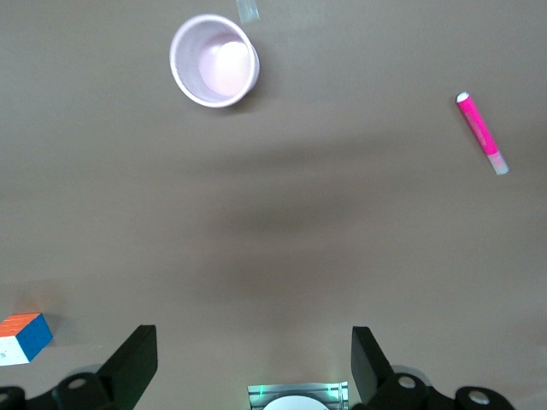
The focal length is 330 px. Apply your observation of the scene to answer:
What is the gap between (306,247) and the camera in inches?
20.85

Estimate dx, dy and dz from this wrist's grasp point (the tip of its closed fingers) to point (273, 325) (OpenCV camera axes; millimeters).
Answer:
(6, 147, 426)

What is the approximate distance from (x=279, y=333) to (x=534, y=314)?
0.438 m

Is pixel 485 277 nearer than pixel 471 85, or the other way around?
pixel 471 85

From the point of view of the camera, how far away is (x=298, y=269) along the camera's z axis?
0.546 meters

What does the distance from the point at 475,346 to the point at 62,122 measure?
2.529ft

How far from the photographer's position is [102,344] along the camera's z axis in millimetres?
623

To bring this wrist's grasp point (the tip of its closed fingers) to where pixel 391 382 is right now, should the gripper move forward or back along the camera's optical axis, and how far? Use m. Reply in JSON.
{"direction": "back", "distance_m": 0.059}

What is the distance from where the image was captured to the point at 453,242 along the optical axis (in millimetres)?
517

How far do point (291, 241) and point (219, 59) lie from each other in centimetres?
28.3

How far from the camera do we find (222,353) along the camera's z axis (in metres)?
0.618

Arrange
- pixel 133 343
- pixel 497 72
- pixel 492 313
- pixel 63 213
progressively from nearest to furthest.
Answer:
pixel 133 343 → pixel 497 72 → pixel 63 213 → pixel 492 313

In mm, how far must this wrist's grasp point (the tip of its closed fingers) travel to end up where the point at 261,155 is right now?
344

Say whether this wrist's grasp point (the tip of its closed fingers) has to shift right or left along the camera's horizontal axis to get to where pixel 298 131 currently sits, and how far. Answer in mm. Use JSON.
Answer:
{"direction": "right", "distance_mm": 42}

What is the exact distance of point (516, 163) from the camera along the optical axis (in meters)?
0.469

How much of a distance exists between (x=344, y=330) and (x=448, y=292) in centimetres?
18.8

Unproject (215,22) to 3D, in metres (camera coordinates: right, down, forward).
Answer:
(-0.065, -0.199, 0.352)

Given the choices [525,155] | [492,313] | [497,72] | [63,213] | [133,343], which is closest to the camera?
[133,343]

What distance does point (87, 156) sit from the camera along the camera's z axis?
48.9 cm

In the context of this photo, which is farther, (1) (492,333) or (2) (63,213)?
(1) (492,333)

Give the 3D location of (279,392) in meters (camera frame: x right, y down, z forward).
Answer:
(0.006, 0.363, 0.650)

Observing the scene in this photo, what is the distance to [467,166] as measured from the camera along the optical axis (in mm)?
473

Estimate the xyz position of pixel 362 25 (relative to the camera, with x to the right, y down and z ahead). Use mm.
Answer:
(109, -231, 413)

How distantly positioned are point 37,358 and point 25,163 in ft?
1.307

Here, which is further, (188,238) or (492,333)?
(492,333)

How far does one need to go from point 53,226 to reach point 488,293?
28.58 inches

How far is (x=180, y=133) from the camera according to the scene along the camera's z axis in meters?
0.472
